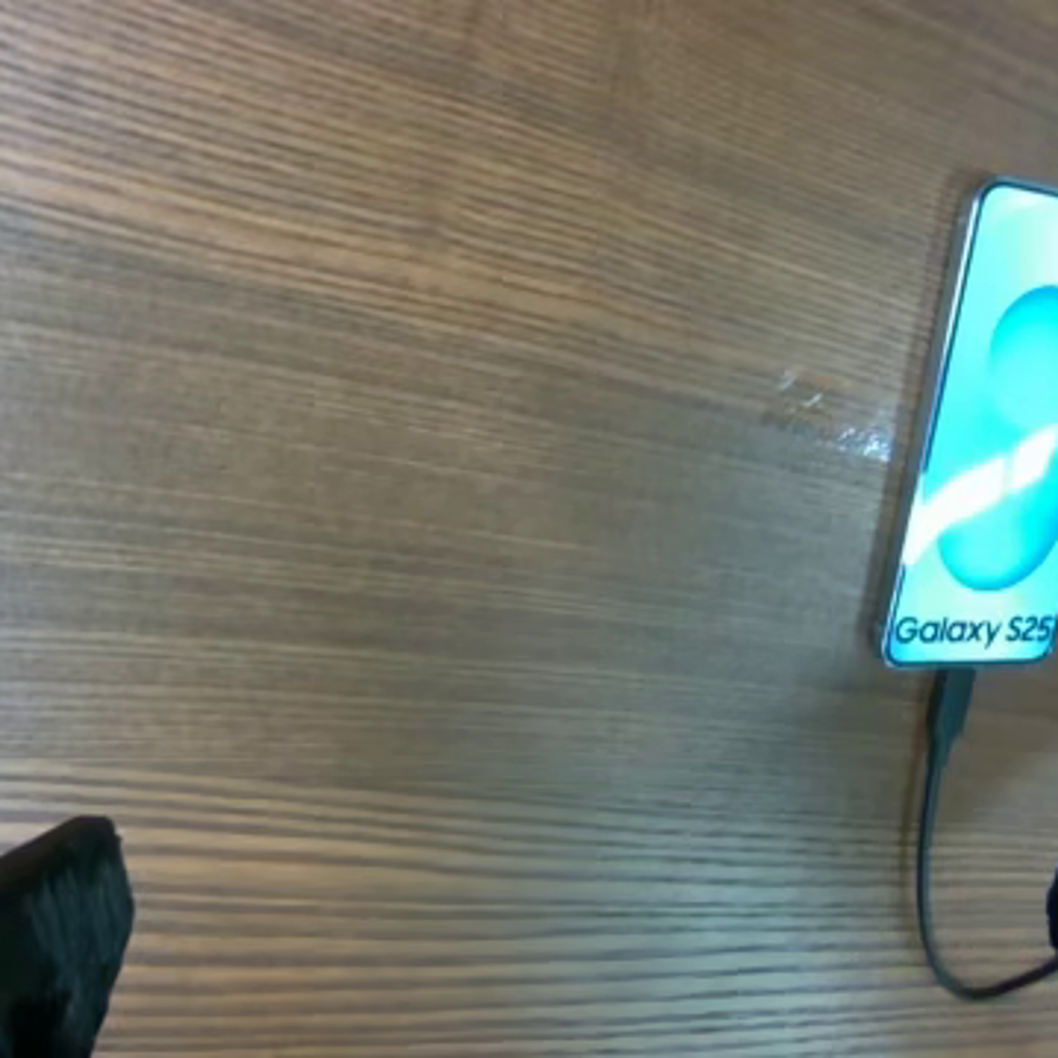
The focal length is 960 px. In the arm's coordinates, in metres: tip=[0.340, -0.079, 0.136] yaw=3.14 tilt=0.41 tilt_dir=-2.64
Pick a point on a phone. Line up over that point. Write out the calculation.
Phone: at (1056, 245)
Spot straight below the gripper: (374, 519)
Error right in the image ≈ 0.196 m
Error up in the image ≈ 0.067 m
Image right, in the arm's axes = (cos(yaw), sin(yaw)) = (cos(3.14), sin(3.14)) = (-1.000, 0.002)
Image up, in the arm's axes = (-sin(yaw), cos(yaw)) = (-0.002, -1.000)
Move = error right × image right + error up × image up = 0.196 × (-1.000, 0.002) + 0.067 × (-0.002, -1.000) = (-0.196, -0.067) m
Target = tip + move = (0.340, -0.079) + (-0.196, -0.067) = (0.144, -0.146) m
Distance to move = √((-0.196)² + (-0.067)²) = 0.207 m
Already lined up (within 0.02 m)? 0.207 ≥ 0.02, so no
